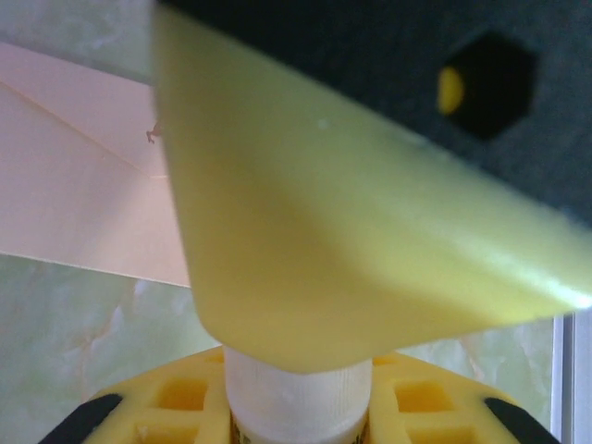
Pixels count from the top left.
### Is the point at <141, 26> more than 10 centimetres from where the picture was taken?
yes

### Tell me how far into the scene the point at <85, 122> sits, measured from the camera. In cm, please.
19.4 centimetres

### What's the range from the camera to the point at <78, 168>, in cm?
18.6 centimetres

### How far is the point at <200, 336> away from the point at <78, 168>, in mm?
107 millimetres

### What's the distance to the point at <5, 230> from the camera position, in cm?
17.0 centimetres

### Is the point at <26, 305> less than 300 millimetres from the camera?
yes

